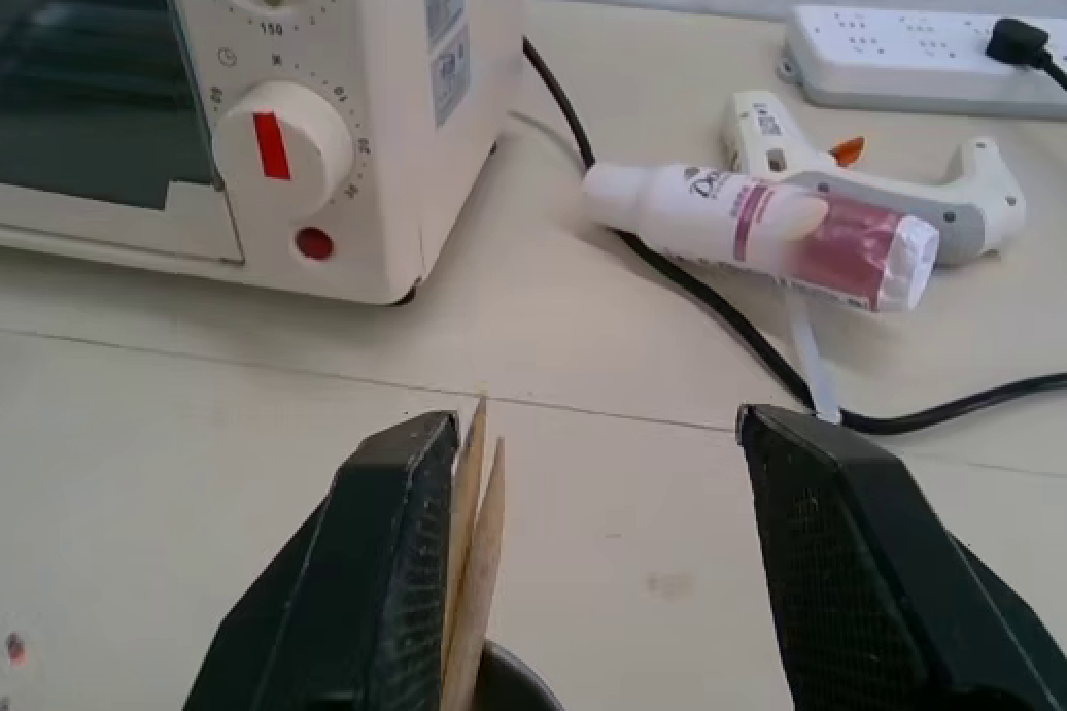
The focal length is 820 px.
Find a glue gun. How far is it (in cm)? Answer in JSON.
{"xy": [977, 207], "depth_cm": 34.4}
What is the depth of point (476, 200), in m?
0.380
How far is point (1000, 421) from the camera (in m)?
0.299
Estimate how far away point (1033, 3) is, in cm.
54.2
